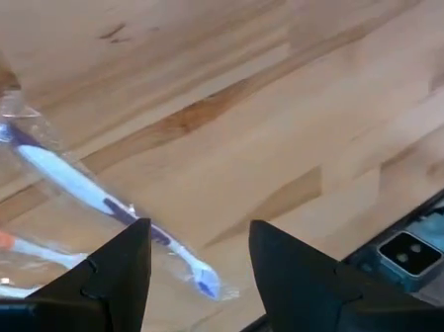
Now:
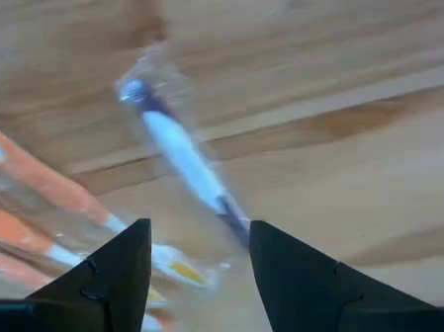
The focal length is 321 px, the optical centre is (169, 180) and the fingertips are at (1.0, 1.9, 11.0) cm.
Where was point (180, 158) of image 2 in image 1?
[62, 177]
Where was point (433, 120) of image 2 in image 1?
[255, 103]
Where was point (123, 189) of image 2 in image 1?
[22, 215]
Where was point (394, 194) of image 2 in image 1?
[250, 164]
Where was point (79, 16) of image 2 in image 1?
out of view
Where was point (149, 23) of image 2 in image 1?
[2, 77]
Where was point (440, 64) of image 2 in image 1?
[242, 63]
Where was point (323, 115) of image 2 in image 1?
[168, 117]
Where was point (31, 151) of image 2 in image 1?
out of view
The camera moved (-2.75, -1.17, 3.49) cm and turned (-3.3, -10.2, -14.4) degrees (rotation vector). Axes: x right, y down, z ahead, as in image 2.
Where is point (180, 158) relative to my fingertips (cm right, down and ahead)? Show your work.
Same point in image 1: (62, 177)
Lens distortion: small
With the camera's turn undone = (62, 177) rotated by (3.3, 10.2, 14.4) degrees = (128, 141)
Disparity in x = 128 - 180 = -52 px
Pixels from centre = 128 - 169 = -41 px
Depth = (focal length · move right - pixels from centre · move ahead) / disparity = (321 · (-2.75) - (-41) · 3.49) / (-52) = (-882.75 - (-143.09)) / (-52) = -739.66 / (-52) = 14.2 cm
Right of the camera = (x - centre x) · depth / focal length = (180 - 169) · 14.2 / 321 = 0.5 cm
Down from the camera = (y - centre y) · depth / focal length = (158 - 180) · 14.2 / 321 = -1.0 cm
From the fingertips = (right, down, depth) - fingertips = (0.5, -1.0, 14.2) - (1.0, 1.9, 11.0) = (-0.5, -2.9, 3.2) cm
Between the fingers? no
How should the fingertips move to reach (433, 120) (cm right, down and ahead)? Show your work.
Same point in image 1: (255, 103)
Lens distortion: small
With the camera's turn undone = (255, 103) rotated by (3.3, 10.2, 14.4) degrees = (342, 111)
Disparity in x = 342 - 433 = -91 px
Pixels from centre = 342 - 169 = 173 px
Depth = (focal length · move right - pixels from centre · move ahead) / disparity = (321 · (-2.75) - 173 · 3.49) / (-91) = (-882.75 - 603.77) / (-91) = -1486.52 / (-91) = 16.3 cm
Right of the camera ≈ 13.6 cm
Down from the camera ≈ -3.1 cm
From the fingertips = (right, down, depth) - fingertips = (13.6, -3.1, 16.3) - (1.0, 1.9, 11.0) = (12.6, -5.0, 5.3) cm
Between the fingers? no
